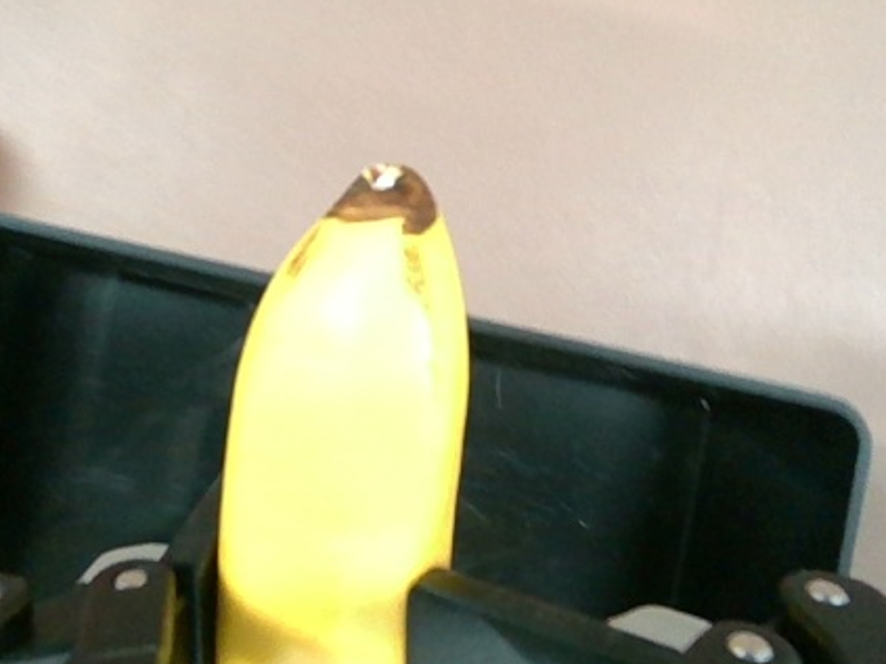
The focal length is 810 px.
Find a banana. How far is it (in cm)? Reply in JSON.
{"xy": [342, 436], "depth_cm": 11.0}
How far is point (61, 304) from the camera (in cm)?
34.2
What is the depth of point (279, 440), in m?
0.112
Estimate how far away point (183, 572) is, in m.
0.123
